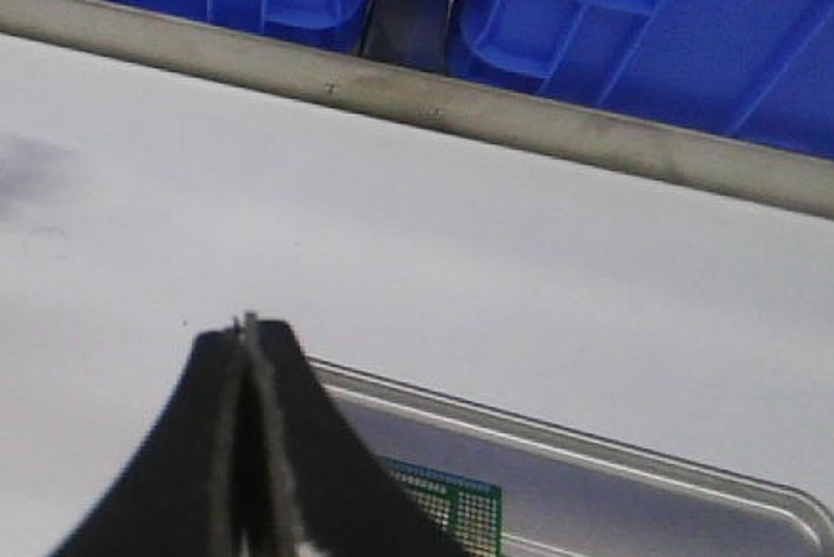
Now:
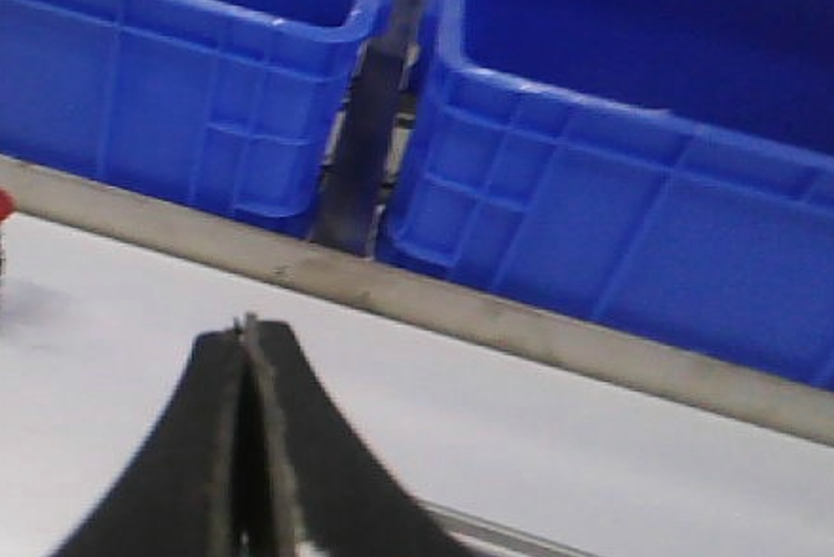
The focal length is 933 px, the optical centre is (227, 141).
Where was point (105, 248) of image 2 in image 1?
[113, 74]
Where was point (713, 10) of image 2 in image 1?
out of view
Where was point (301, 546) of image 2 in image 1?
on the gripper
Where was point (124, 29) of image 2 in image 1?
out of view
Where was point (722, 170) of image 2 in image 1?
out of view
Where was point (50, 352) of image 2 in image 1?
[50, 236]
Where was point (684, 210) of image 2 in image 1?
out of view
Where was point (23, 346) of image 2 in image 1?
[18, 232]
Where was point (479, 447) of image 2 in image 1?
[572, 313]
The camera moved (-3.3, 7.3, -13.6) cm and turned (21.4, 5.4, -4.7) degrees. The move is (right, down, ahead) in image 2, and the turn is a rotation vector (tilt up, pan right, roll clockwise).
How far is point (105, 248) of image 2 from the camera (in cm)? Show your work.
Same point in image 1: (113, 74)
Lens distortion: small
Without the rotation = (113, 74) rotated by (-21.4, -5.4, 4.7) degrees = (6, 419)
Parallax in y = 419 − 248 = 171 px
Pixels from centre = 419 − 141 = 278 px
Depth = (focal length × move down − pixels from centre × move ahead) ÷ parallax = (933 × 7.3 − 278 × (-13.6)) ÷ 171 = (6810.9 − (-3780.8)) ÷ 171 = 10591.7 ÷ 171 = 61.9 cm
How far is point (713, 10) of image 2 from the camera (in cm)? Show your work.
Same point in image 1: out of view, so can't triangulate
Estimated depth ≈ 77.7 cm
